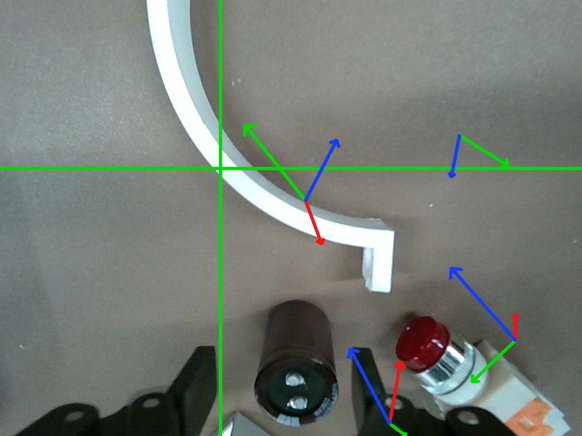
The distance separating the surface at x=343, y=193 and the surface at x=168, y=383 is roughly 12.3 cm.
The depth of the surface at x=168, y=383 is 19.0 cm.
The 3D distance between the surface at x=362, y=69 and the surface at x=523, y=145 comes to 7.1 cm.
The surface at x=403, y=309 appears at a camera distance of 17.4 cm.
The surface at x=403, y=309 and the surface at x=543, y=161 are 8.4 cm apart.
